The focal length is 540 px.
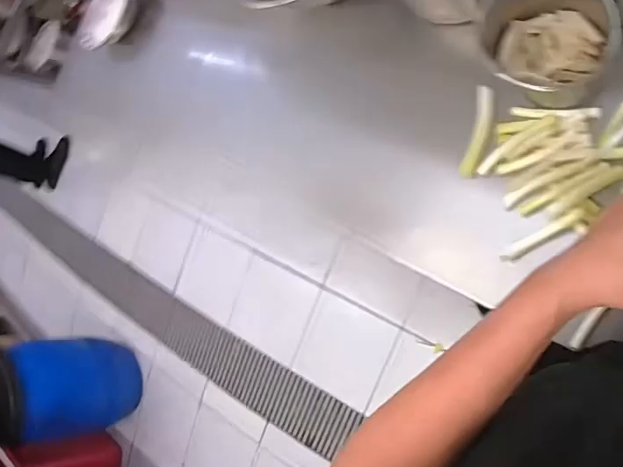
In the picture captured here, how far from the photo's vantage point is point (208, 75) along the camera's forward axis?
204.8 centimetres

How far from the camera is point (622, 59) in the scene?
0.548 meters

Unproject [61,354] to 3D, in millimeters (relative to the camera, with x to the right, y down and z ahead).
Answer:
(-939, 408, 1826)

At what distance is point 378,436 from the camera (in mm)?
371

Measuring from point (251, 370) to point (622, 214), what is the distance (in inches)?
65.04

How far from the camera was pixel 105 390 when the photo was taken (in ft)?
6.522

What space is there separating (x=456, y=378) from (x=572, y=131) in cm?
37.3

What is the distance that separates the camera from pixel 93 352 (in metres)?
1.987

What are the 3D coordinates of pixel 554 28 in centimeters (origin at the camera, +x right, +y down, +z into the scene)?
(28.8, -26.7, 59.4)

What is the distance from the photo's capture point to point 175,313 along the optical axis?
2043 millimetres

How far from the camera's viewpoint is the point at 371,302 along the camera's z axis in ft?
5.444

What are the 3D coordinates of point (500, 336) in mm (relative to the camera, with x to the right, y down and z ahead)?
(133, 71, 361)

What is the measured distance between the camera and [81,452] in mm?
1824

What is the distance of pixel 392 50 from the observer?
2.707 feet
